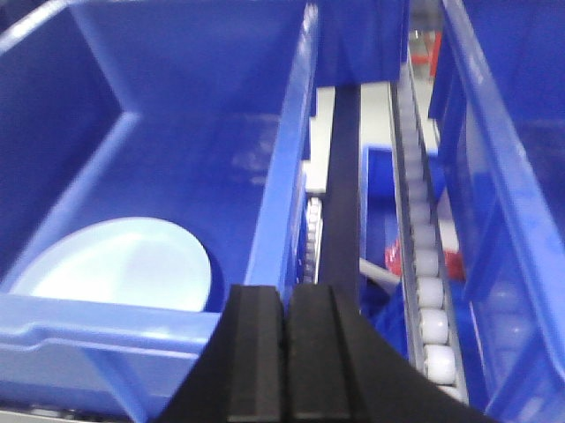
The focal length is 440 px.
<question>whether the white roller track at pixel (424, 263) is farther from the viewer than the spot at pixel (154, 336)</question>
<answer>Yes.</answer>
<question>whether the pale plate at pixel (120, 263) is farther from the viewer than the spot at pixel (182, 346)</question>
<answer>Yes.</answer>
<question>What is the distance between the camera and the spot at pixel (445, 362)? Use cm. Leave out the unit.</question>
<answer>36.3</answer>
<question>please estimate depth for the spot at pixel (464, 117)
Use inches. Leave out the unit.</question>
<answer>16.3</answer>
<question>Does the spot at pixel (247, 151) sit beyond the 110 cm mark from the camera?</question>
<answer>No.</answer>
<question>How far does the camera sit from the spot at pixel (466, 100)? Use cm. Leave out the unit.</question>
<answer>40.0</answer>
